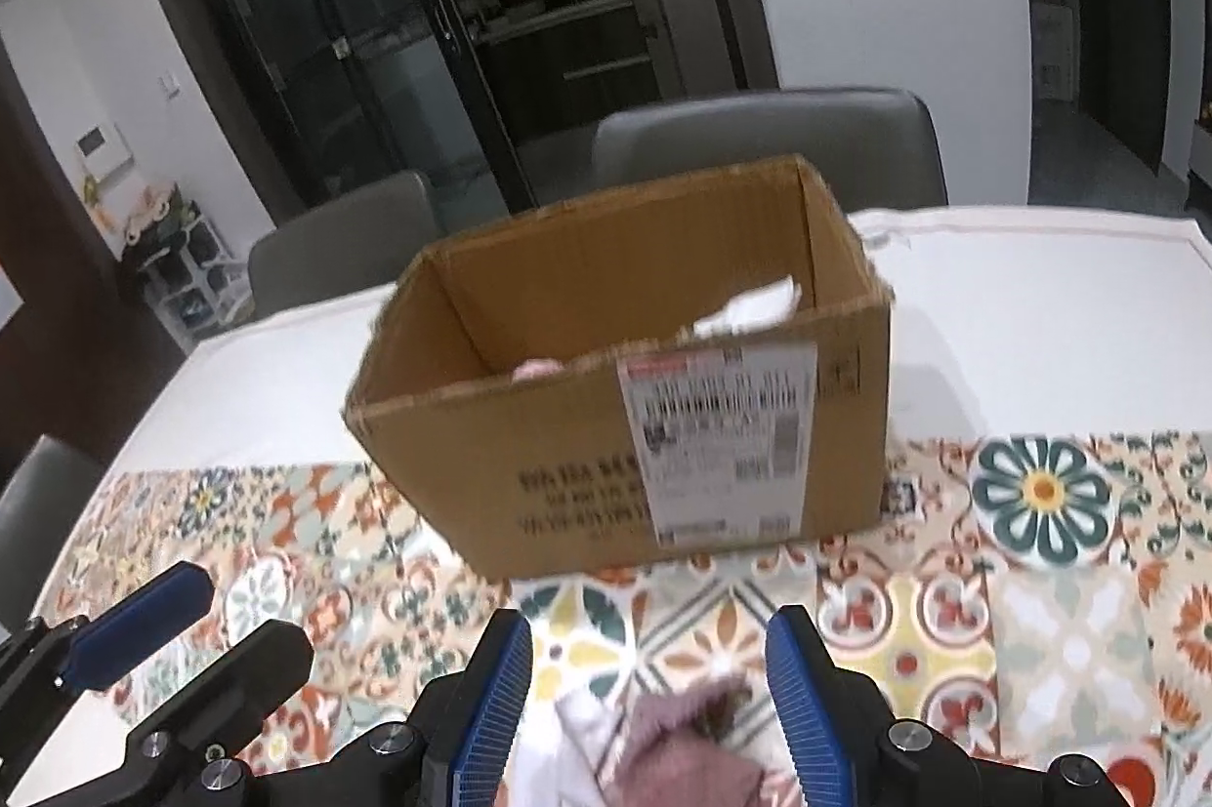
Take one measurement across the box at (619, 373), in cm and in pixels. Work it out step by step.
Physical size ~ 20.3 cm
Opposite edges: (594, 194), (647, 561)
Apparent size = sqrt((647 - 594)**2 + (561 - 194)**2) = 371 px
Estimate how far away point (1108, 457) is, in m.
0.287
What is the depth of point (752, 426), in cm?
24.0
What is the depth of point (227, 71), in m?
1.186
